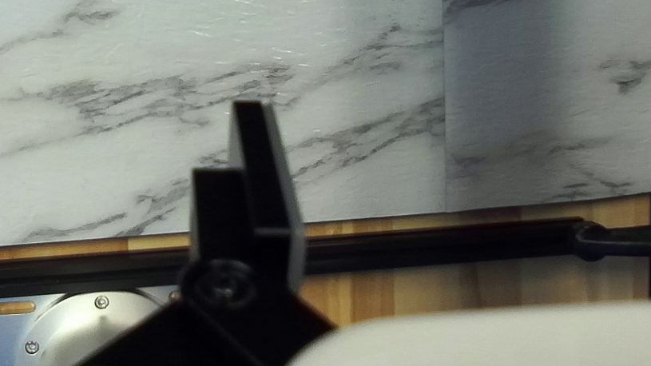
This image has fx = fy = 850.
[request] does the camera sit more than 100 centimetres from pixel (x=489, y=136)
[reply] No.
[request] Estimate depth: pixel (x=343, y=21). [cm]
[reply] Roughly 55 centimetres.
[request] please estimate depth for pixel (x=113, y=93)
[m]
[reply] Maybe 0.53 metres.
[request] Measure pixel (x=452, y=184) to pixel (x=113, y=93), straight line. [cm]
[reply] 24 centimetres
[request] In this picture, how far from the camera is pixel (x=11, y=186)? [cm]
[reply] Approximately 52 centimetres.
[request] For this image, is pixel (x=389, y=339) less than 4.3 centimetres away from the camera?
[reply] No.
